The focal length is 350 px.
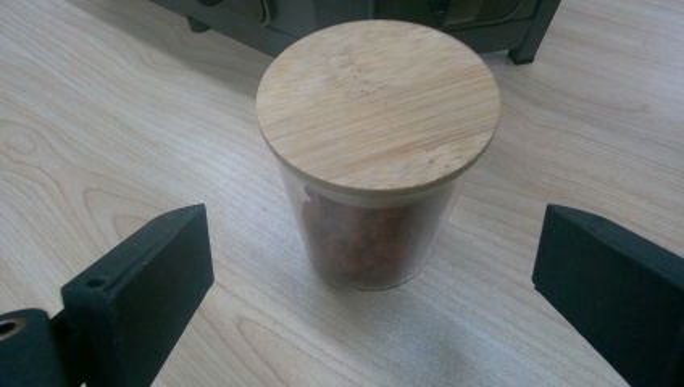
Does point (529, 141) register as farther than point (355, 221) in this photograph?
Yes

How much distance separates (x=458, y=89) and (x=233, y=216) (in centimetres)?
12.2

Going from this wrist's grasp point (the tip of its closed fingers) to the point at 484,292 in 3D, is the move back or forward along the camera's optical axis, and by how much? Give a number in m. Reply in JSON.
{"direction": "forward", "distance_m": 0.034}

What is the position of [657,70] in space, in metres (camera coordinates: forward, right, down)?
(0.211, 0.192, -0.075)

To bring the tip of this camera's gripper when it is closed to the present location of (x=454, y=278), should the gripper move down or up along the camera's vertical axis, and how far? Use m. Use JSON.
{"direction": "down", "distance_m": 0.030}

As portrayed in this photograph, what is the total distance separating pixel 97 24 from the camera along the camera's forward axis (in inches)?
10.46

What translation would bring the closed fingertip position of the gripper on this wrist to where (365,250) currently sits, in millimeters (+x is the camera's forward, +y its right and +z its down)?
(0, -1, 12)

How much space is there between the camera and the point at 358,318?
14.3 cm

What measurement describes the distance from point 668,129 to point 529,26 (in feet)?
0.302

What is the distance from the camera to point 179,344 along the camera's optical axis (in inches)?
5.55

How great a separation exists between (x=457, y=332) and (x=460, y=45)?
0.105 metres

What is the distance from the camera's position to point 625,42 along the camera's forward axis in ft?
0.741

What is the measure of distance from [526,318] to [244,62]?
21.7cm

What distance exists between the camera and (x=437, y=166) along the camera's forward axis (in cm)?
8.0

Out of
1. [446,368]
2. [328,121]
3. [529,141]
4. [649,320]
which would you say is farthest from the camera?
[529,141]

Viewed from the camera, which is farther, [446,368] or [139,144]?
[139,144]

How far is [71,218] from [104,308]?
6.06 inches

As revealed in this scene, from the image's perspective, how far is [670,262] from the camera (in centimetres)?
6.4

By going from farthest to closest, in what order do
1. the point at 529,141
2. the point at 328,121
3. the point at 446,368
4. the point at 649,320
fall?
the point at 529,141
the point at 446,368
the point at 328,121
the point at 649,320

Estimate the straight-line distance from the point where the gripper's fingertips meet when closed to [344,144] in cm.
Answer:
3.4

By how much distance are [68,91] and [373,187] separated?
246 millimetres

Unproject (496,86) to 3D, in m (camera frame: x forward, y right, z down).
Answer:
(0.093, 0.041, -0.029)

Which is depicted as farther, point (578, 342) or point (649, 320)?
point (578, 342)

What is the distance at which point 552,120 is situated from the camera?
0.195m

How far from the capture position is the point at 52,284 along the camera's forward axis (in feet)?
0.516

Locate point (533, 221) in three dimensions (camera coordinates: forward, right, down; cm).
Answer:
(16.2, 8.9, 1.3)

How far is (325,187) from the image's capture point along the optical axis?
0.083 meters
